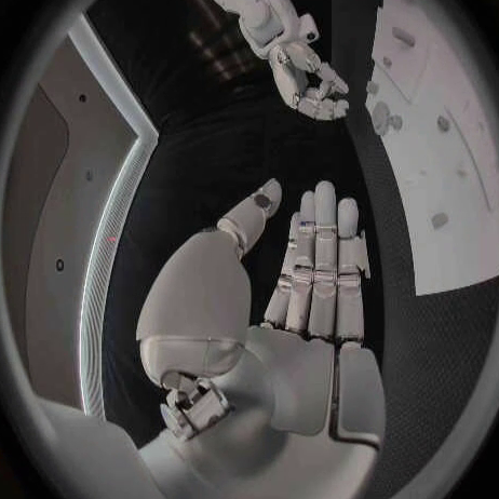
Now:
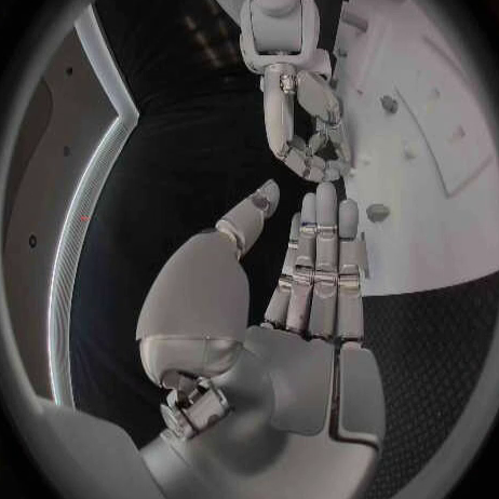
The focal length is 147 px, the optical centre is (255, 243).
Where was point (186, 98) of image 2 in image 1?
[204, 112]
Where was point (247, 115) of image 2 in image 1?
[269, 121]
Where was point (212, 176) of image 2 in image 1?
[242, 188]
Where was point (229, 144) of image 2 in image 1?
[255, 153]
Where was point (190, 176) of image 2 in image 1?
[219, 190]
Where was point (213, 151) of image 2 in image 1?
[240, 162]
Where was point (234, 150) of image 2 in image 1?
[262, 159]
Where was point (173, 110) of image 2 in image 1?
[192, 126]
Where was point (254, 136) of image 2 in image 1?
[279, 142]
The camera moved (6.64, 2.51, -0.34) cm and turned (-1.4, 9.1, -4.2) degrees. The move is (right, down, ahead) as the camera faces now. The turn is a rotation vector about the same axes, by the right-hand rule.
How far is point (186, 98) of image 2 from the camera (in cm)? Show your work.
In image 1: (204, 112)
Lens distortion: too large to triangulate
Estimated depth ≈ 106.5 cm
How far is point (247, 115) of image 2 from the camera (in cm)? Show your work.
In image 1: (269, 121)
Lens distortion: too large to triangulate
Estimated depth ≈ 93.6 cm
